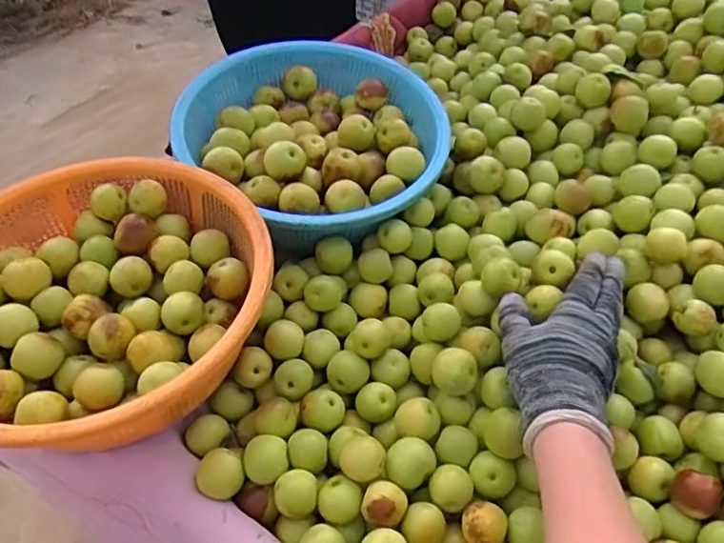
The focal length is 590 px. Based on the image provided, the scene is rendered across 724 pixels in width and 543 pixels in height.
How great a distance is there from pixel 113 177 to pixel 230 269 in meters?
0.14

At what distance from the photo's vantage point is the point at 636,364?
1.528ft

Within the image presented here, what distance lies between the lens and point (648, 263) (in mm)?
521

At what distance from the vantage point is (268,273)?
1.436 ft

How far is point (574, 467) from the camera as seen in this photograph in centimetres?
33.9

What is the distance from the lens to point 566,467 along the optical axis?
34.3 cm

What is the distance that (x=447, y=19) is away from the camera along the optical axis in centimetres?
89.0

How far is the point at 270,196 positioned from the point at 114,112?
3.815 feet

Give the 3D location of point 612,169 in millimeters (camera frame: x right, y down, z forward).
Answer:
(254, -104, 604)

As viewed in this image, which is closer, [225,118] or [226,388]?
[226,388]

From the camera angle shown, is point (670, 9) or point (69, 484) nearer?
point (69, 484)

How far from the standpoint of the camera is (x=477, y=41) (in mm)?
824

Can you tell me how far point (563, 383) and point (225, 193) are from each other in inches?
12.02

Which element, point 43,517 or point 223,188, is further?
point 43,517

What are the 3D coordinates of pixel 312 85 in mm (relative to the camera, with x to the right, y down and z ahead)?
(-55, -208, 664)

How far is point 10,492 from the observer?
2.793ft

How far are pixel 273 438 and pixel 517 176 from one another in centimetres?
34.4

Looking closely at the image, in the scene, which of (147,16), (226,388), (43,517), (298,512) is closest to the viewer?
(298,512)

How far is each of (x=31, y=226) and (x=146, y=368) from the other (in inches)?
7.62

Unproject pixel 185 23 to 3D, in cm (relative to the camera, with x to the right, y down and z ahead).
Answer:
(-57.7, -81.0, 194.2)

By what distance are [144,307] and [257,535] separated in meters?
0.19

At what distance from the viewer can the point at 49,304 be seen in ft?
1.53

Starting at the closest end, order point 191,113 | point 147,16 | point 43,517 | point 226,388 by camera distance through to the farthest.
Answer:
point 226,388 < point 191,113 < point 43,517 < point 147,16
